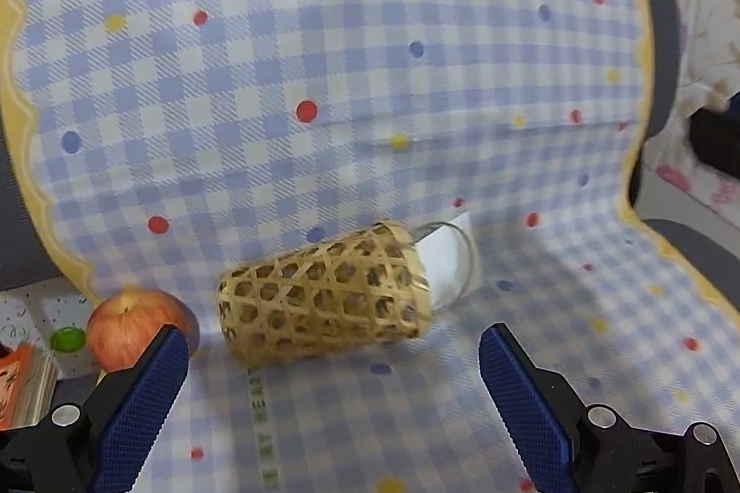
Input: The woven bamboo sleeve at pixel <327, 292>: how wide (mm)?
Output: 75 mm
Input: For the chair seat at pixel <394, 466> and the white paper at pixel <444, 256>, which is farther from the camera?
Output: the white paper
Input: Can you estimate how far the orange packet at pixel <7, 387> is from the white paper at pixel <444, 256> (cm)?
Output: 38.1 cm
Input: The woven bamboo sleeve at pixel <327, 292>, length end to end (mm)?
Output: 139 mm
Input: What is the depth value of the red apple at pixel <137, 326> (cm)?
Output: 26.7 cm
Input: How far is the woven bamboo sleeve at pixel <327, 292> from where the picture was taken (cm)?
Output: 26.2 cm
